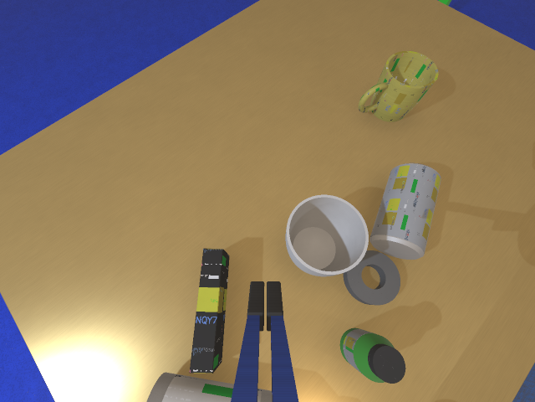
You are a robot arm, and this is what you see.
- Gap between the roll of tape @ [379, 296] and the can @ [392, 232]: 0.6 centimetres
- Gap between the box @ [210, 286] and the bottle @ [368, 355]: 14.9 centimetres
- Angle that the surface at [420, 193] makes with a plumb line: 89°
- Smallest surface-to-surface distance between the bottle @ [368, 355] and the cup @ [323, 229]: 6.7 centimetres
